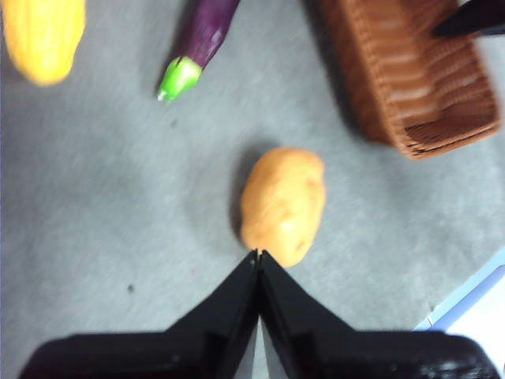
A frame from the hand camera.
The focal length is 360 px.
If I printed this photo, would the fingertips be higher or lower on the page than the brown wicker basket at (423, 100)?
lower
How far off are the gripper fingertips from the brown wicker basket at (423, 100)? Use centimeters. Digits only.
38.8
